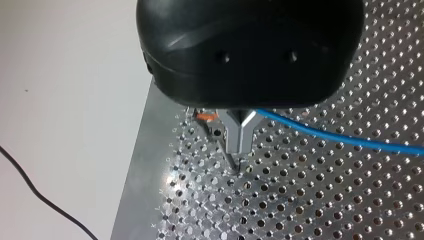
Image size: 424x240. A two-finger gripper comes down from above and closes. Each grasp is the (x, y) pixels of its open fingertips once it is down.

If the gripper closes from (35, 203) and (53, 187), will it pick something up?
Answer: Yes

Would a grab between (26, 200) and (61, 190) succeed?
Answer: Yes

